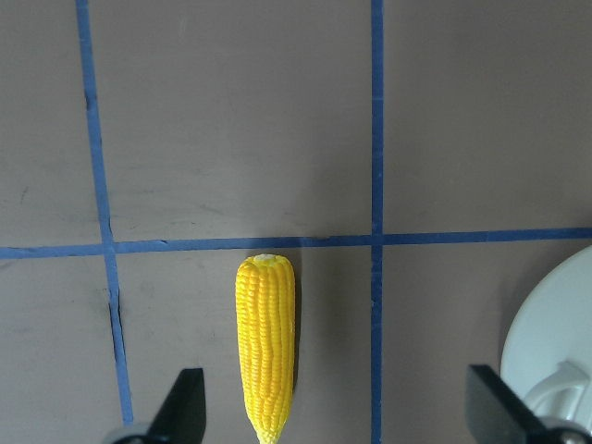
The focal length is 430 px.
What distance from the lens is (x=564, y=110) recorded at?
1.176 ft

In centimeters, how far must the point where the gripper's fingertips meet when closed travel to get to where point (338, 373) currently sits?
26.0

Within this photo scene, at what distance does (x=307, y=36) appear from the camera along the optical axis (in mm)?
348

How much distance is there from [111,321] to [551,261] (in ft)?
1.326

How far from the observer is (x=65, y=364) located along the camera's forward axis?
0.404 meters

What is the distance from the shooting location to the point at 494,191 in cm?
37.2

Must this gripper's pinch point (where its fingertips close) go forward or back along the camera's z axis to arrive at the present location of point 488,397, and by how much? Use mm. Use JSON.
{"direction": "back", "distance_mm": 33}

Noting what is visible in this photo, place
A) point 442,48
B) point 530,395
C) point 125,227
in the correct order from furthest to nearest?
point 125,227
point 442,48
point 530,395

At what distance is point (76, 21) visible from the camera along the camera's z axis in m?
0.347

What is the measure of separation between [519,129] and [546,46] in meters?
0.069

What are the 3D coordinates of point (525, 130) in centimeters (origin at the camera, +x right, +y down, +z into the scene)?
(19.1, -7.7, 36.2)

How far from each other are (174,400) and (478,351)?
35.0cm

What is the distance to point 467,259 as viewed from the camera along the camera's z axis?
1.256ft

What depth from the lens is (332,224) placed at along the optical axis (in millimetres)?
378

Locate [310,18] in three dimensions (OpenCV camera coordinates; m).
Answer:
(0.008, -0.164, 0.346)

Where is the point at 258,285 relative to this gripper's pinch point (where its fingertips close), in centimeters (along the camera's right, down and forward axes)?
(-4.5, -0.7, 17.9)

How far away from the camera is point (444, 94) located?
0.357m

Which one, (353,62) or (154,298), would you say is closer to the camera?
(353,62)

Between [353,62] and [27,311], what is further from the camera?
[27,311]

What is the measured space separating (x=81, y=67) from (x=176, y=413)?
0.332 meters

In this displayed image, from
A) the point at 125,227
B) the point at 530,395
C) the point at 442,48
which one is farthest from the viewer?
the point at 125,227

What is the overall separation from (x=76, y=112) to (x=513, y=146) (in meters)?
0.372

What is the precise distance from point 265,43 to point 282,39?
14 mm

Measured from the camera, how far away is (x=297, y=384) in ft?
1.340

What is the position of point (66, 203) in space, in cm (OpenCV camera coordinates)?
(-20.5, -1.5, 37.5)

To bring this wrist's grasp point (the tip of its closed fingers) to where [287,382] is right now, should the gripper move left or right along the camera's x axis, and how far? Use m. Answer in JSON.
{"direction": "left", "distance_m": 0.023}
